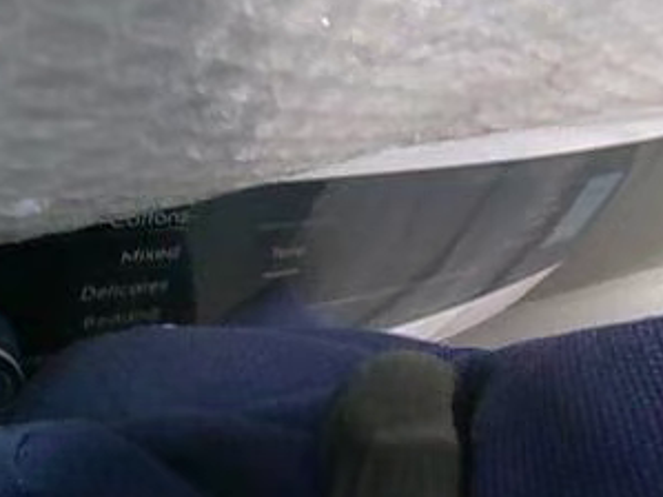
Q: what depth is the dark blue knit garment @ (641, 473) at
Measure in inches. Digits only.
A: 2
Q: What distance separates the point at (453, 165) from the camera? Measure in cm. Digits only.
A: 26
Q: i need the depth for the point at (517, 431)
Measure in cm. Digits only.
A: 7
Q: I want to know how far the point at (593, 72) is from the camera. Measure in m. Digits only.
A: 0.17
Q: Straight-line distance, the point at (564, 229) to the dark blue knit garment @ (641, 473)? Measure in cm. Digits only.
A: 36
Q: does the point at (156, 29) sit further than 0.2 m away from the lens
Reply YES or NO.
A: NO
